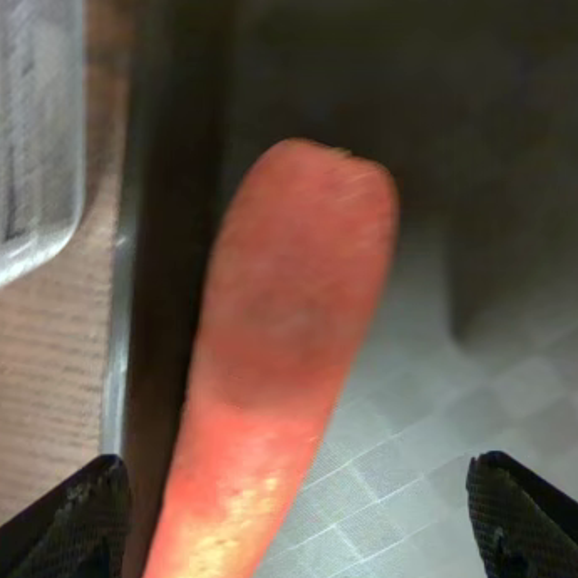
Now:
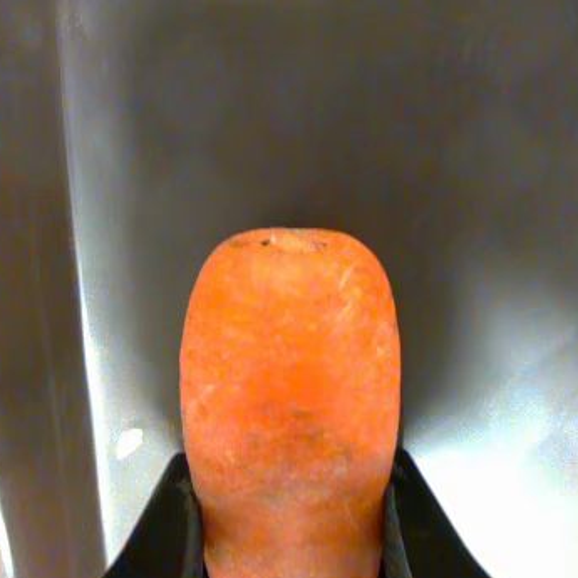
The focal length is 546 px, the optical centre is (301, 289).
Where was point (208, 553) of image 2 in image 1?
moved
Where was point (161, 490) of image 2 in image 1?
on the gripper
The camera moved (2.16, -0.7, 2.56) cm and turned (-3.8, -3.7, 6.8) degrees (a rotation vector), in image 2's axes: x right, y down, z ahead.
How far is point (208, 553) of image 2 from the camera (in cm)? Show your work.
Match in image 1: it moved, so can't triangulate
Estimated depth ~ 8.2 cm
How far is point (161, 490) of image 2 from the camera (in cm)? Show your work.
Match in image 1: it moves with the camera, so can't triangulate
Estimated depth ~ 7.7 cm
